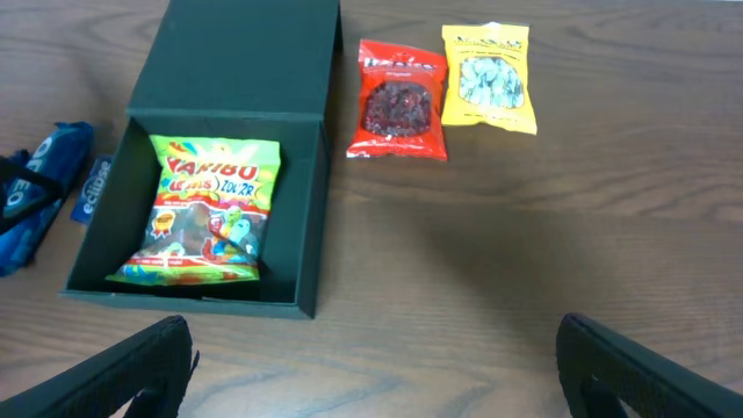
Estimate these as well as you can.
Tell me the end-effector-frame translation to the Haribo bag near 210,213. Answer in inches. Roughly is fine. left 7 inches, down 4 inches, forward 11 inches
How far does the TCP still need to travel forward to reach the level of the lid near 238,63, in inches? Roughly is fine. 14 inches
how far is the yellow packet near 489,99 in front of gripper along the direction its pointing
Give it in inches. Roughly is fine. 15 inches
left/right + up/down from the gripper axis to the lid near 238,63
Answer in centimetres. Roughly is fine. left 14 centimetres, up 4 centimetres
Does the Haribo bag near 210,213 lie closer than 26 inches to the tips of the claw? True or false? true
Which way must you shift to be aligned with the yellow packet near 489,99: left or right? right
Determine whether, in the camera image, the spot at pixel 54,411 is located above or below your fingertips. below
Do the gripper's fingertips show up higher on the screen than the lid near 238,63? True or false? false
